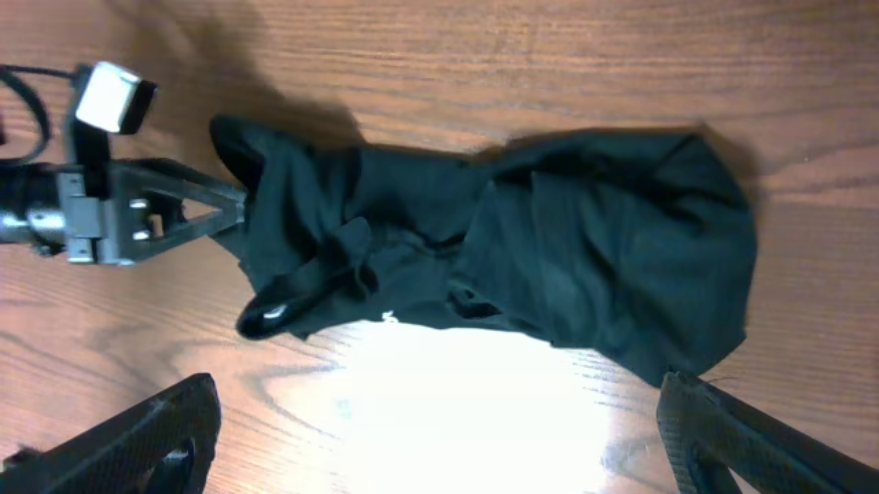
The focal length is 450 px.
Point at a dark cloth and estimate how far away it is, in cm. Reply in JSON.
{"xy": [574, 244], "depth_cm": 29.6}
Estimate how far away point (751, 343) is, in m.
0.31
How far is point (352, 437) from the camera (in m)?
0.42
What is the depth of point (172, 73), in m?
0.41
